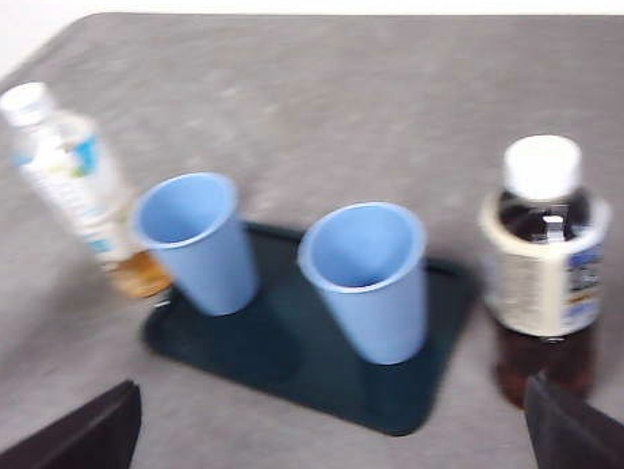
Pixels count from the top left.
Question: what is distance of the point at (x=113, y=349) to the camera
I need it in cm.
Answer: About 55.1 cm from the camera.

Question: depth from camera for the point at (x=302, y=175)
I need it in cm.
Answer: The depth is 65.3 cm.

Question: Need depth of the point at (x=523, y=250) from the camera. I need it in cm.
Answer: Maybe 30.6 cm.

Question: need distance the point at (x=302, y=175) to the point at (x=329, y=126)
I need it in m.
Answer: Straight line: 0.082 m.

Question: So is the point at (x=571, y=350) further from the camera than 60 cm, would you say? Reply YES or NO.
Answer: NO

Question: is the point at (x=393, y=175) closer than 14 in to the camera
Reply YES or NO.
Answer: NO

